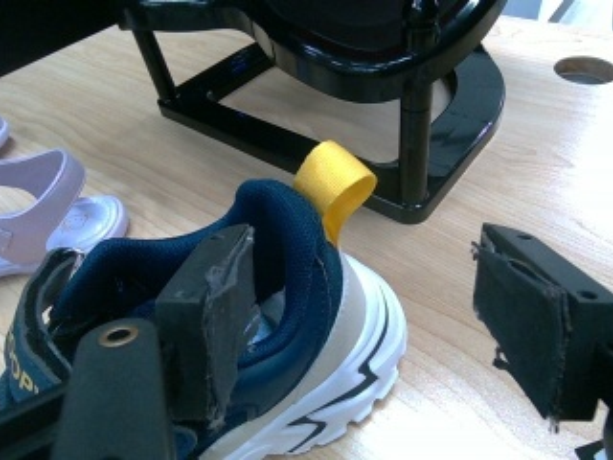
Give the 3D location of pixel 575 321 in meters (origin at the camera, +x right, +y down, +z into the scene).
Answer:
(0.045, 0.015, 0.066)

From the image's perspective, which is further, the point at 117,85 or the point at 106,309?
the point at 117,85

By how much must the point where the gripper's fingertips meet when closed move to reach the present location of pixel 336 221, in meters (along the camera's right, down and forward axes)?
(-0.005, -0.009, 0.029)

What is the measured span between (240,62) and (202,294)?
0.384 m

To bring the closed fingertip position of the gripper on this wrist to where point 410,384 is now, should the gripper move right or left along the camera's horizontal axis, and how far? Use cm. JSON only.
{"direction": "right", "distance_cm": 3.4}

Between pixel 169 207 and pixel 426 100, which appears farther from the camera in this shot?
pixel 169 207

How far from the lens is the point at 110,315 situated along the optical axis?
0.152 meters

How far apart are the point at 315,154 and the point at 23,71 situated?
51.0cm

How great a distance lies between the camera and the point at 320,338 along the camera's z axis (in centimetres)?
13.4

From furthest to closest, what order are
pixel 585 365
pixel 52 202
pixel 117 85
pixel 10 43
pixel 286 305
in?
pixel 10 43, pixel 117 85, pixel 52 202, pixel 286 305, pixel 585 365

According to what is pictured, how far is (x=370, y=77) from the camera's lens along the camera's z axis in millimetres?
188

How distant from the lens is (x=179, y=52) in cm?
47.2

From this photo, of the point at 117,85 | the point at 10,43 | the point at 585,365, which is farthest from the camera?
the point at 10,43

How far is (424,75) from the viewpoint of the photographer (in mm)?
185

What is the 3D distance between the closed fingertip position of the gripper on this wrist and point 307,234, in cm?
2.1

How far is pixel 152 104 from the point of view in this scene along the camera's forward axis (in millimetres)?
403

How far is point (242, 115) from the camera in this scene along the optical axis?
34.2 cm

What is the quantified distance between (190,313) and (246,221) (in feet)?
0.254

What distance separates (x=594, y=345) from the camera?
6.7 centimetres

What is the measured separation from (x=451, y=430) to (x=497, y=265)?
0.385ft

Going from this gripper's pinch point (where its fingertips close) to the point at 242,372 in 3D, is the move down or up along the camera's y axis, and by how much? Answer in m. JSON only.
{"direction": "down", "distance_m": 0.037}

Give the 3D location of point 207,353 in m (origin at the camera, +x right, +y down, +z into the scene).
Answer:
(-0.017, 0.021, 0.071)

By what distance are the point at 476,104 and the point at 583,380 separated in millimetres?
278

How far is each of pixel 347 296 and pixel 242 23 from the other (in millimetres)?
179

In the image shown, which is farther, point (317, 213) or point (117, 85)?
point (117, 85)

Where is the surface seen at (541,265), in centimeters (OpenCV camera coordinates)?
(4.5, 0.7, 7.8)

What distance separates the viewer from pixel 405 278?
0.229 metres
